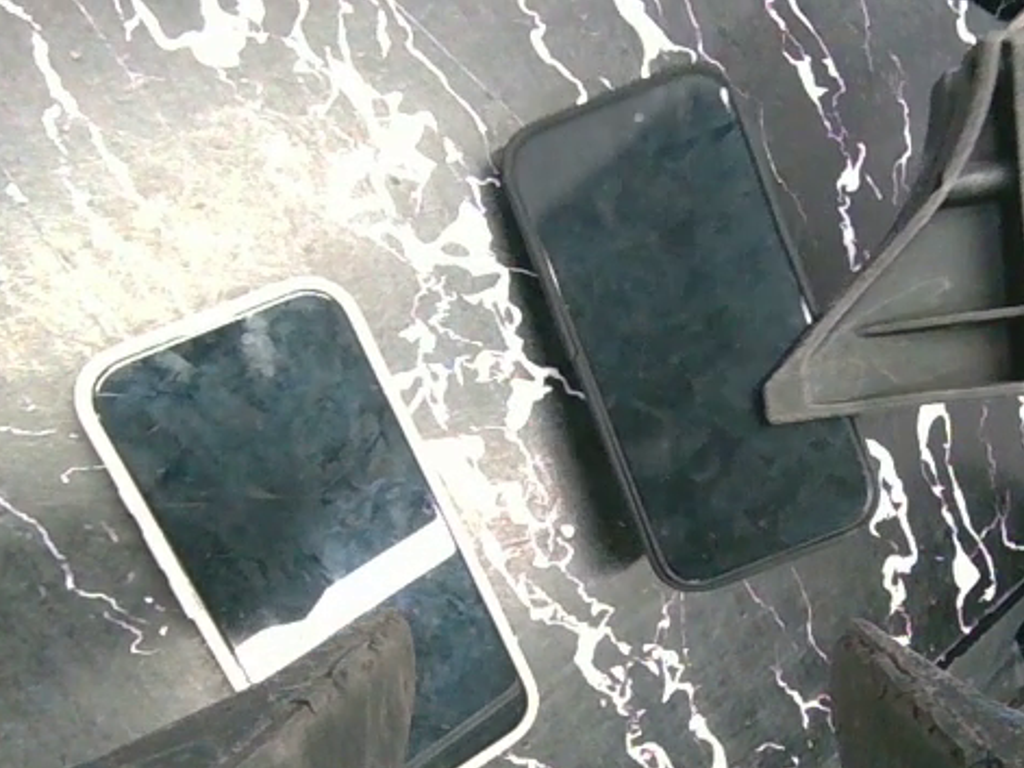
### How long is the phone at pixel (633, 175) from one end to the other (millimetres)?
approx. 160 millimeters

